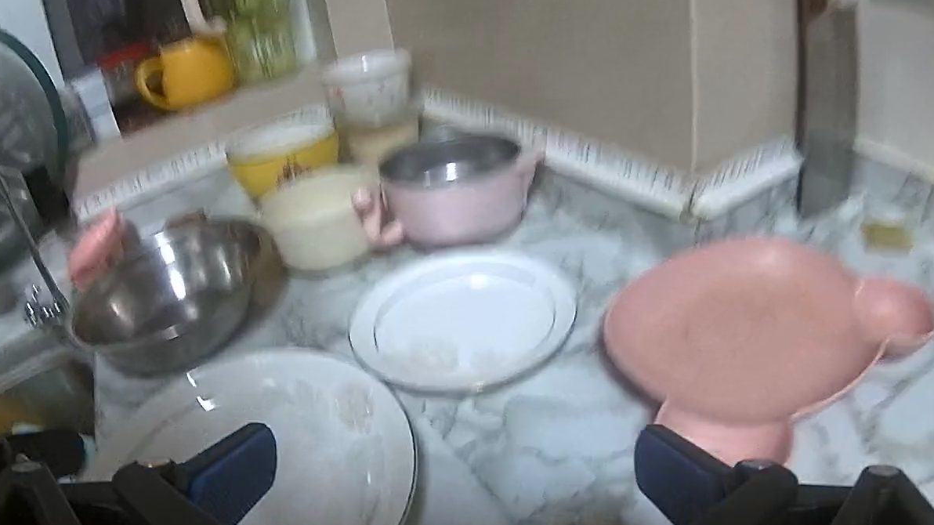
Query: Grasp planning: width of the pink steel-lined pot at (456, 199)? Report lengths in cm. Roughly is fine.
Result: 15 centimeters
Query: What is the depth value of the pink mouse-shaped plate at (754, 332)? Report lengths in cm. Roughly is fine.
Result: 35 centimeters
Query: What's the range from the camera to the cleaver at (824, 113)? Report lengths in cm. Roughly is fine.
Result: 42 centimeters
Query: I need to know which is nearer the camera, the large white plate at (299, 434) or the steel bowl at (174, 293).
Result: the large white plate
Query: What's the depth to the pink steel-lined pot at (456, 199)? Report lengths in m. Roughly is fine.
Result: 0.45 meters
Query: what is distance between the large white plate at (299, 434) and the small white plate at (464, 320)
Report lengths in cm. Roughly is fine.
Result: 15 centimeters
